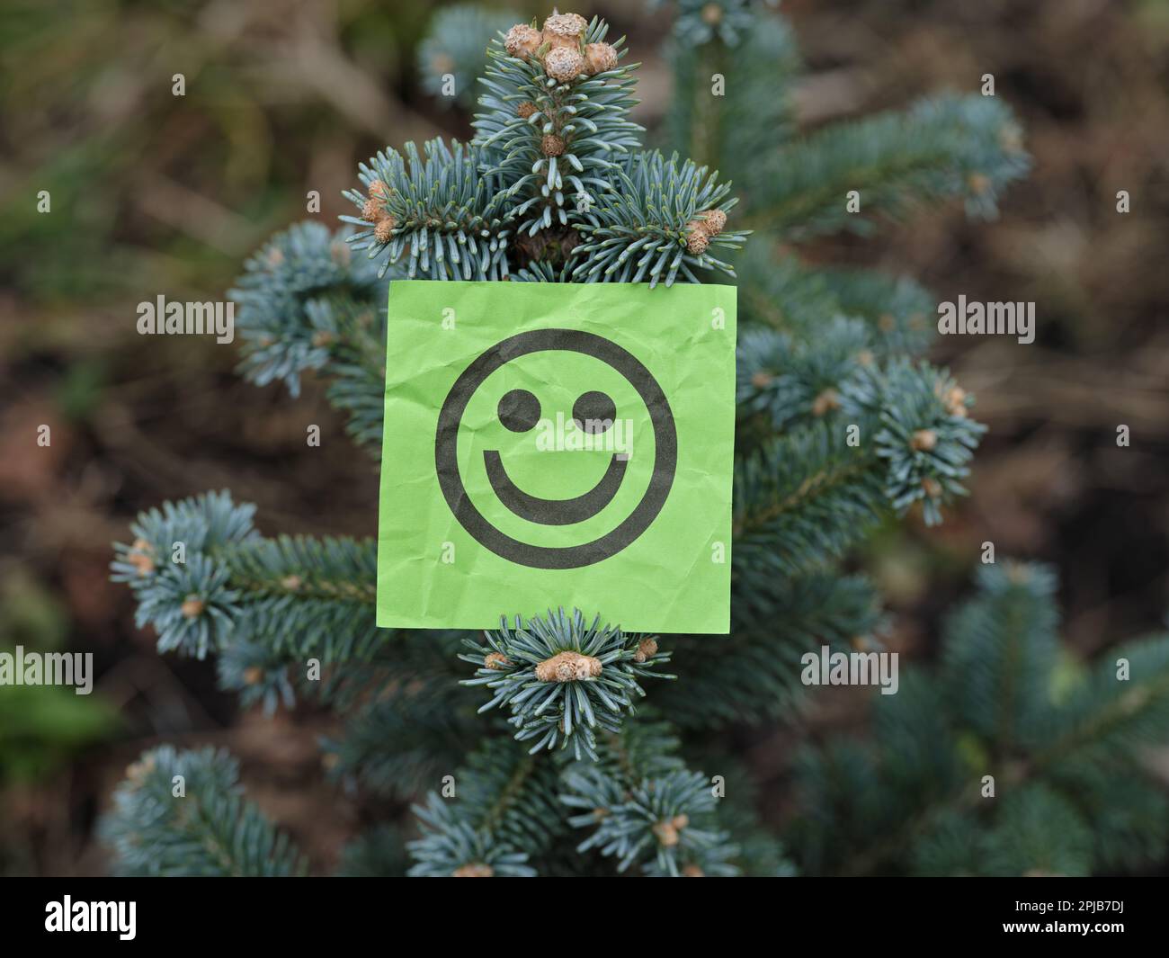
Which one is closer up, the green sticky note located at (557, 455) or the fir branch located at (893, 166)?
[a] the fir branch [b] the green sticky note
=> b
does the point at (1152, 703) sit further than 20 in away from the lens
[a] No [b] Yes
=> a
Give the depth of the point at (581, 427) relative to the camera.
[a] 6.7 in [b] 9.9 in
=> b
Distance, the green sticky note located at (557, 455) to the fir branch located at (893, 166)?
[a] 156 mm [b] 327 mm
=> a
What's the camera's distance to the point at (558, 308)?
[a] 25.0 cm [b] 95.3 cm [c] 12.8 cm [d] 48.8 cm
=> a
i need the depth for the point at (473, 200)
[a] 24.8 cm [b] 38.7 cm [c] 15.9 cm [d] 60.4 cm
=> a
